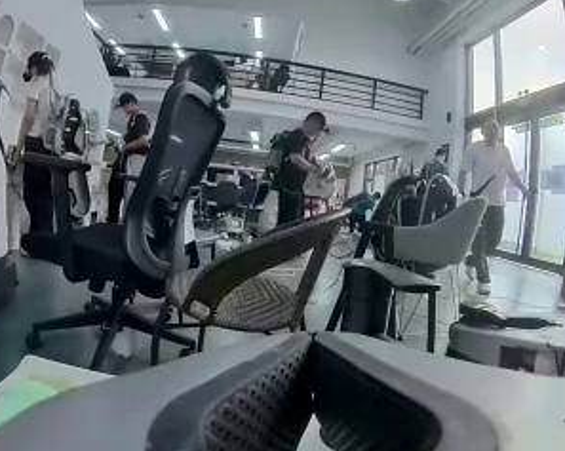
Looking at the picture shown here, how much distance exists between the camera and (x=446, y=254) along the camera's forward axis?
93.1cm

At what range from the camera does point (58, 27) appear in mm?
2118

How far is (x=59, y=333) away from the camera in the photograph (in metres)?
1.09

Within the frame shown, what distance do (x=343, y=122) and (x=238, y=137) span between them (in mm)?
2301

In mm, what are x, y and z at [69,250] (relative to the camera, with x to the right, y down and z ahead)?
(-640, 86, 771)

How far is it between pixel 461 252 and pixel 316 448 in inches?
37.96

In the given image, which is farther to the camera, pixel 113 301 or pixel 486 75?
pixel 486 75

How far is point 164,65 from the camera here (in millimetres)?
5472

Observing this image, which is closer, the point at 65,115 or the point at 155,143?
the point at 155,143

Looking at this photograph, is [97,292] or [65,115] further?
[65,115]

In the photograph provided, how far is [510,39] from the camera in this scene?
3.46 metres

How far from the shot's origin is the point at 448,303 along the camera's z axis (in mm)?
1976

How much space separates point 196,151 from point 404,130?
563.7cm

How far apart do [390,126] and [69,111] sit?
18.248ft

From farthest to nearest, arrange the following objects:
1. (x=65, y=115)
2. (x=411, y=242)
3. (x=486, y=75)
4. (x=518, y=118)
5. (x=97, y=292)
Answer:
1. (x=486, y=75)
2. (x=518, y=118)
3. (x=65, y=115)
4. (x=97, y=292)
5. (x=411, y=242)

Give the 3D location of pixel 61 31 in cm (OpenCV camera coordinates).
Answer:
(-233.4, -191.9, 219.3)

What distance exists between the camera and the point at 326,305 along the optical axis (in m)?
1.95

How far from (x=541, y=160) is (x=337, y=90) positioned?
410.7 centimetres

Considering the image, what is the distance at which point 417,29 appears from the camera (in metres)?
5.12

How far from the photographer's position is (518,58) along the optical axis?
3.38 metres

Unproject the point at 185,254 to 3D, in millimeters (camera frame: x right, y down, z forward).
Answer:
(-360, 109, 1053)

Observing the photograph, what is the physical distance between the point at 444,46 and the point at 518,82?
210.7cm

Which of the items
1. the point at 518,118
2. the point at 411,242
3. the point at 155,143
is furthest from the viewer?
the point at 518,118
